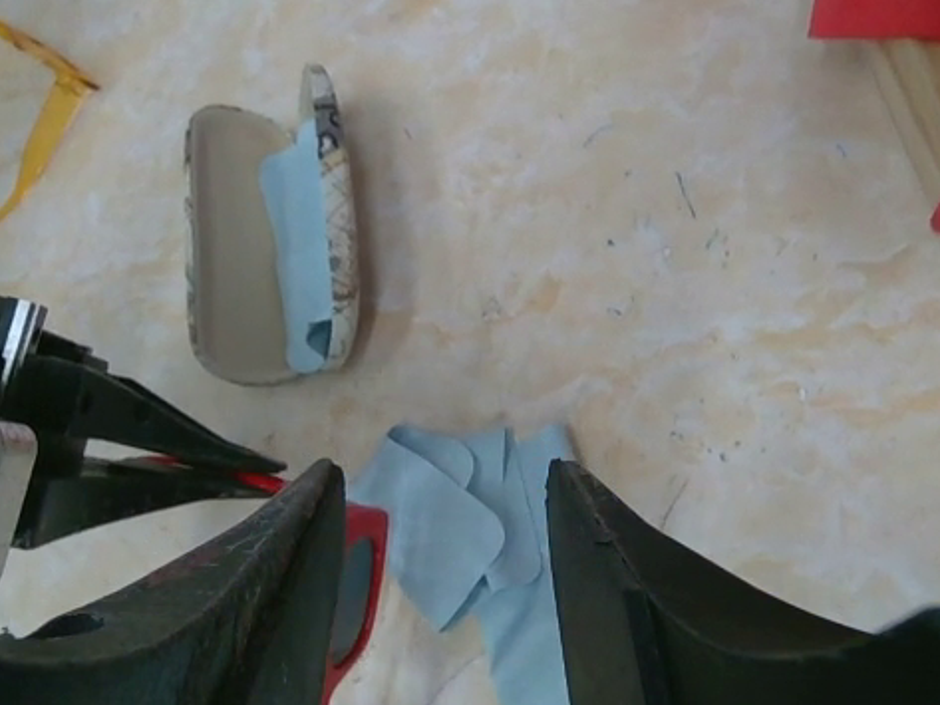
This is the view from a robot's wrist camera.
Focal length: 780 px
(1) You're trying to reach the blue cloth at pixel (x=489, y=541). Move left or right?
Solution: right
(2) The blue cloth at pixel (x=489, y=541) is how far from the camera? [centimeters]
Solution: 32
